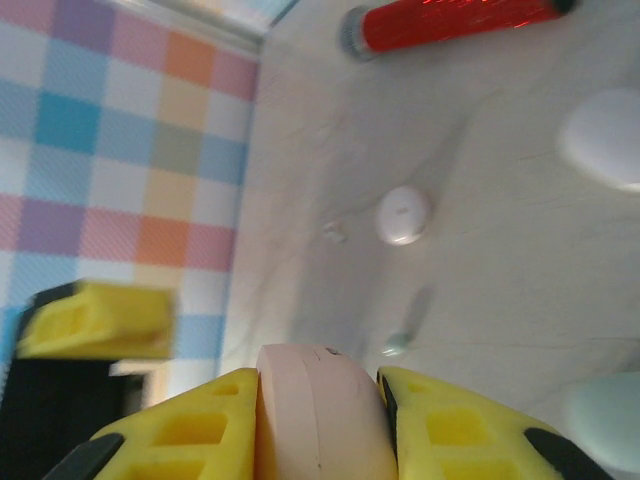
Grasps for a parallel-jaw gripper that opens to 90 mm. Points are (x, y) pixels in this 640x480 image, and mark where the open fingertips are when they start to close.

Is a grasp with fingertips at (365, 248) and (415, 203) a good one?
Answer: No

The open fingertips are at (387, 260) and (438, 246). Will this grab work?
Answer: No

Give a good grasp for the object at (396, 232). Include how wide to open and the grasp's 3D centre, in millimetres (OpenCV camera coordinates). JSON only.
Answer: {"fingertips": [[399, 256], [419, 177]], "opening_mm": 70, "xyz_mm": [81, -21, 338]}

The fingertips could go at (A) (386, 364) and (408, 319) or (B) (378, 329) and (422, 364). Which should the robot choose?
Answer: A

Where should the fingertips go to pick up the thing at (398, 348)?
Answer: [[394, 365], [403, 323]]

